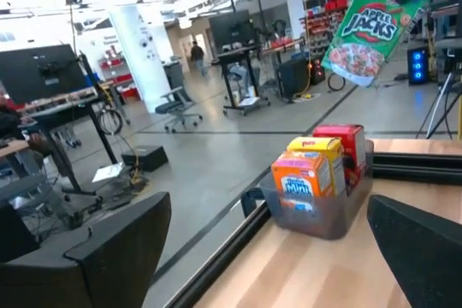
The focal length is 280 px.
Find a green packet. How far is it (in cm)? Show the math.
Pixel: (378, 20)
Opposite edges: (344, 17), (396, 44)
Span in the image = sqrt((396 - 344)^2 + (44 - 17)^2) = 59 px
Actual span ≈ 7.3 cm
Distance from the camera = focal length * actual span / span in the image = 280 * 7.3 / 59 = 34.6 cm
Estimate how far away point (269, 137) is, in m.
3.305
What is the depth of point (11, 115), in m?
2.599
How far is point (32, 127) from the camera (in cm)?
263.3
